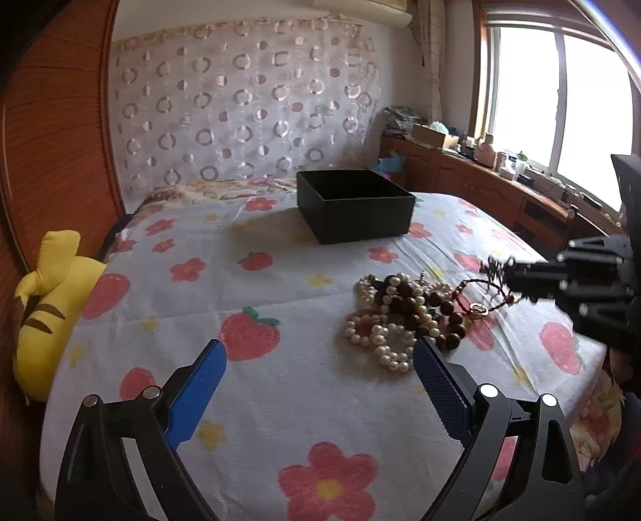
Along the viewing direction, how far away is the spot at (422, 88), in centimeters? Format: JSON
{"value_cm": 168.9}

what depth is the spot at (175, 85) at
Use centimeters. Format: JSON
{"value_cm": 124.2}

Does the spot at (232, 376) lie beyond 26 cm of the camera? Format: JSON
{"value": false}

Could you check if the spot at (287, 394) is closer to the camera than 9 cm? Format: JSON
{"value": false}

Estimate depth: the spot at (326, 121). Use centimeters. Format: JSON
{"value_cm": 184.0}

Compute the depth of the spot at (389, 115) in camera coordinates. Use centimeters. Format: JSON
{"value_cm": 188.6}

